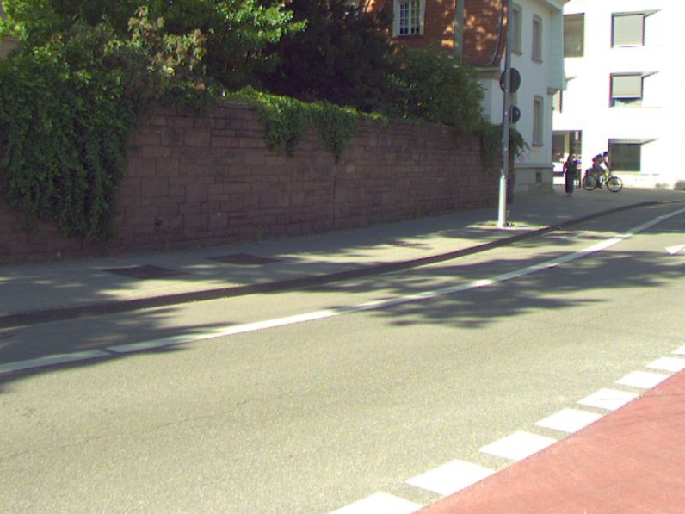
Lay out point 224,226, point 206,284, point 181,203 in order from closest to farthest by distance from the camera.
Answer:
point 206,284 < point 181,203 < point 224,226

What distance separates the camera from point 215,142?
46.1ft

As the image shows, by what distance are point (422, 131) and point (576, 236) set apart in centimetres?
466

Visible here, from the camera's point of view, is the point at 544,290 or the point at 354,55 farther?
the point at 354,55

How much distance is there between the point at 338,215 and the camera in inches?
706

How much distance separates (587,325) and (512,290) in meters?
2.32

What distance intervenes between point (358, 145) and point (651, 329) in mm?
10598

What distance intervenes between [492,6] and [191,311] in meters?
23.6

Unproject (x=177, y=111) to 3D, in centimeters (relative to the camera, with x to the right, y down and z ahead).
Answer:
(-262, -221, 1324)

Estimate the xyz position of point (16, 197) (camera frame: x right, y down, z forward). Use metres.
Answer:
(-4.32, -0.74, 10.89)

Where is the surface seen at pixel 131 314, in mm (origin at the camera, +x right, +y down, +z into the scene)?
(-2219, 590, 8858)

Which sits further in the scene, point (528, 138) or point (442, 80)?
point (528, 138)

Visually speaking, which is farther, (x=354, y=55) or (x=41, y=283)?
(x=354, y=55)

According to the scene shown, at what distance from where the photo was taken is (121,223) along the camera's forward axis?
1259cm

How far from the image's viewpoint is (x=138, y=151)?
498 inches

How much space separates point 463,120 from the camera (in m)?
23.4

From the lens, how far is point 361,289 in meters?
11.0

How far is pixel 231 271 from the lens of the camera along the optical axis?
11511mm

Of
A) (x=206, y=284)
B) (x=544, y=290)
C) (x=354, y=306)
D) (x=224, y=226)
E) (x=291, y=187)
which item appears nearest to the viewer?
(x=354, y=306)

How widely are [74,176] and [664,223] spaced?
16205 mm

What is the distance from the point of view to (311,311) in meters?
9.25

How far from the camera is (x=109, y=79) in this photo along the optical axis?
1200cm

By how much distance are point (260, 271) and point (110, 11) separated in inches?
289
